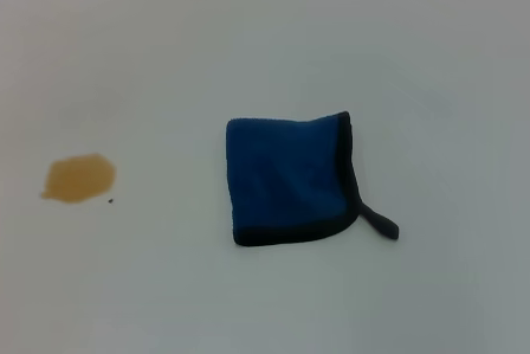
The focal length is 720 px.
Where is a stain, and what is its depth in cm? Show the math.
Location: (77, 179)
Opposite edges: (46, 178), (115, 178)
Size in pixels = 115 - 46 = 69 px
True size ≈ 5.8 cm
Distance from the camera = focal length * true size / size in pixels = 720 * 5.8 / 69 = 60.5 cm
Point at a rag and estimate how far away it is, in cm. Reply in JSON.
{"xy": [283, 179], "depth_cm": 58.3}
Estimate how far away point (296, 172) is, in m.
0.586
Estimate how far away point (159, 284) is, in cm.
54.9
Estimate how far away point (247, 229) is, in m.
0.563
